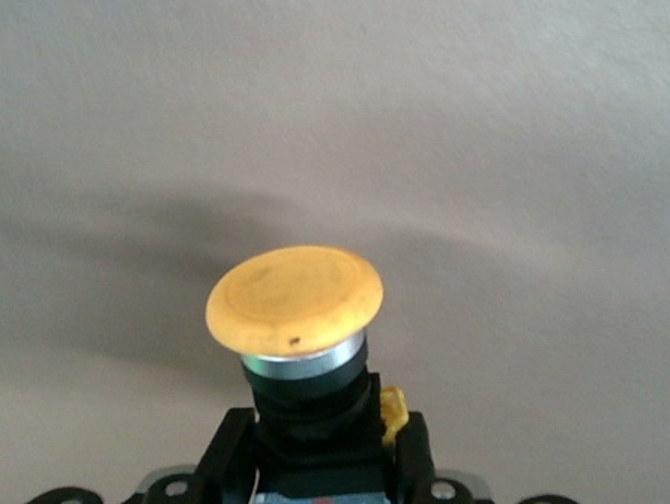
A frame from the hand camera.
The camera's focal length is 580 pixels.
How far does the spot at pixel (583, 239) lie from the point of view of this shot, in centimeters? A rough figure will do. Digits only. 19
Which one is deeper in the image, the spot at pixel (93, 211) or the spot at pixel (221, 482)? spot at pixel (93, 211)
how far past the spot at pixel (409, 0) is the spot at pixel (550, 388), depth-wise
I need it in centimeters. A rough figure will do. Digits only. 5
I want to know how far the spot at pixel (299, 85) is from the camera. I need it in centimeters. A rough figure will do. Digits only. 18
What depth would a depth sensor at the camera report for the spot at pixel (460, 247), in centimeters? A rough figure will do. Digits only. 20
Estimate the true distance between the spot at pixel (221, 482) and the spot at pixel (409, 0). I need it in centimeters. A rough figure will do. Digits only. 14
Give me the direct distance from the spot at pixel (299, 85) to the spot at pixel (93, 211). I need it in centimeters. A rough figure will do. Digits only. 8
